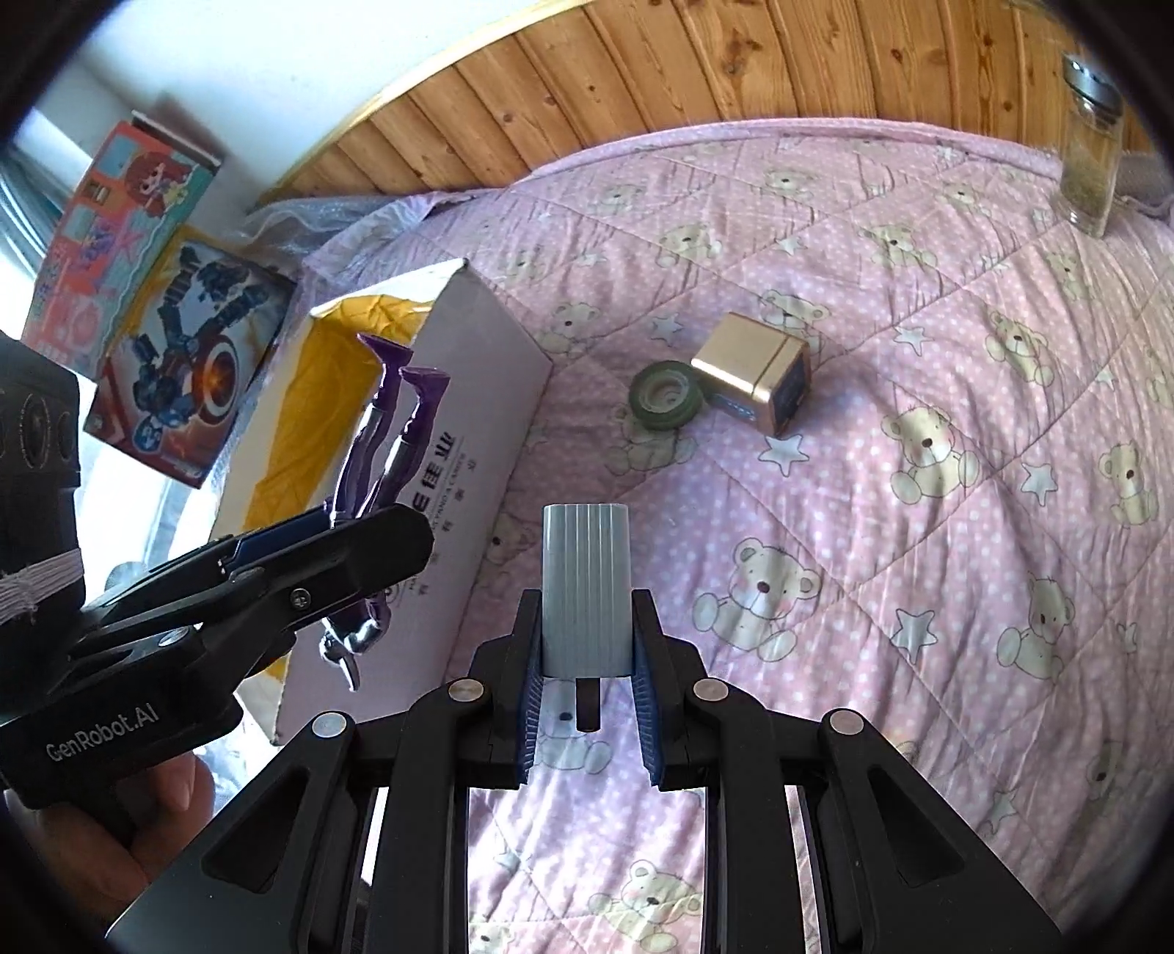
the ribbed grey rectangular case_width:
0.8 inches
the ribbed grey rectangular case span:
1.6 inches
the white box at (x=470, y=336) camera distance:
10.2 inches
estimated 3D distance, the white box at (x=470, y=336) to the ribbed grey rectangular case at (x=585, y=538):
7.7 inches
